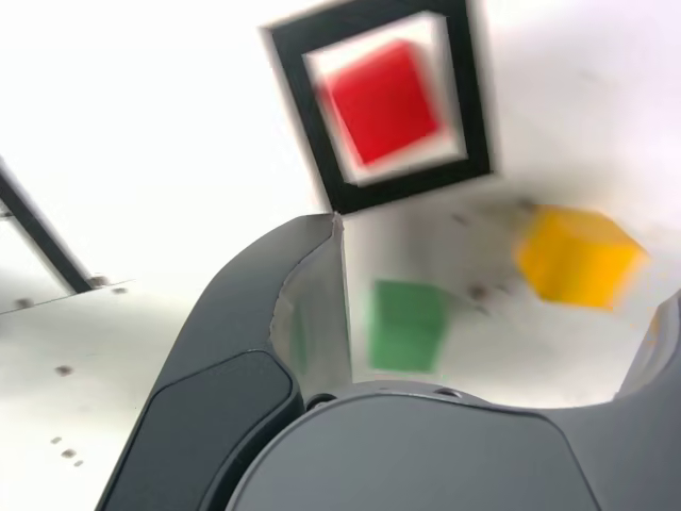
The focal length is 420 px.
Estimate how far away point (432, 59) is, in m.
0.199
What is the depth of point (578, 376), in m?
0.306
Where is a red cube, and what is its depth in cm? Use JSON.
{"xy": [383, 100], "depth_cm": 17.2}
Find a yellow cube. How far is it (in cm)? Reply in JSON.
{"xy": [575, 258], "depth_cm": 20.5}
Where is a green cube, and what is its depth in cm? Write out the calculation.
Location: (408, 325)
Opposite edges: (405, 371), (413, 283)
Size in the image = √((413 - 405)² + (371 - 283)²) = 88 px
Real size ≈ 5.6 cm
Distance = focal length × real size / size in the image = 420 × 5.6 / 88 = 26.7 cm
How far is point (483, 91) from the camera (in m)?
0.205
